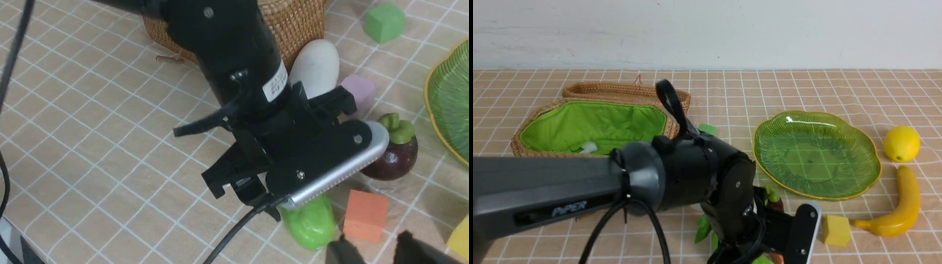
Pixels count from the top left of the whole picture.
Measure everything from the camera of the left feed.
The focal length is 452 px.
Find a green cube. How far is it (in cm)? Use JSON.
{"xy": [384, 21], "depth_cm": 59.5}
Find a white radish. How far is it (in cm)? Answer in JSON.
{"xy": [316, 66], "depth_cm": 54.4}
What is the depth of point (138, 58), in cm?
69.9
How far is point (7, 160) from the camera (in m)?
0.63
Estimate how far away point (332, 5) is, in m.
0.68
